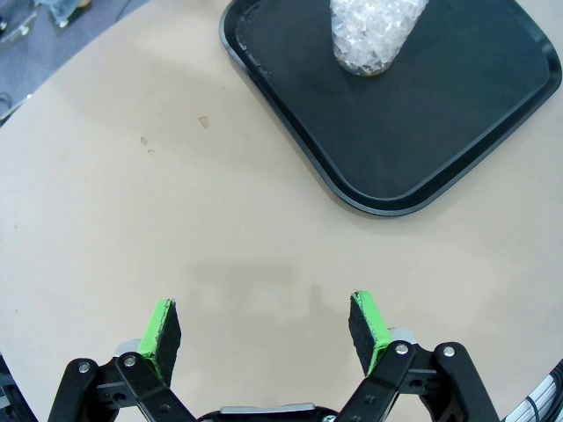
Could you estimate how far point (508, 93) is from the camera? Answer in centimetres.
Answer:
24.4
From the camera, how far is point (135, 86)? Answer in centimetres.
Answer:
27.3
i need the depth for point (265, 227)
Answer in centimetres.
Answer:
25.0
depth of point (320, 99)
Answer in centimetres.
Answer:
25.6
Can you see whether point (541, 251) or point (359, 407) is farther from the camera?
Answer:
point (541, 251)
How far is it from point (135, 86) over to point (541, 251)? Answer in centimetres.
Answer:
42.4
For this image, determine the depth of point (85, 272). Answer in centimetres.
Answer:
25.7
